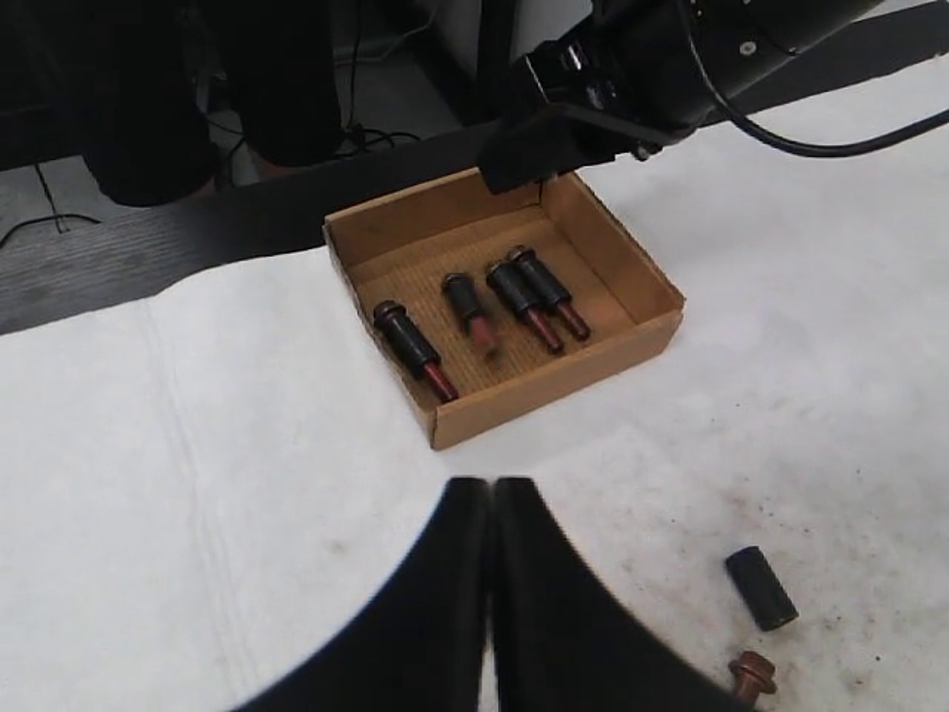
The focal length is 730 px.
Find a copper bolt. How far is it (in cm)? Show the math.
Location: (752, 671)
Edge pixels: (736, 681), (773, 675)
Span in pixels = √((773 − 736)² + (681 − 675)²) = 37 px
Real span ≈ 1.5 cm
Depth = focal length × real span / span in pixels = 730 × 1.5 / 37 = 29.6 cm
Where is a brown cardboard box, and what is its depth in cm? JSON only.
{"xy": [396, 244], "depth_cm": 47.1}
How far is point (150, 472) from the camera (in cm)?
37.1
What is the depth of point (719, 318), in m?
0.450
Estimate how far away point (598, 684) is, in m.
0.064
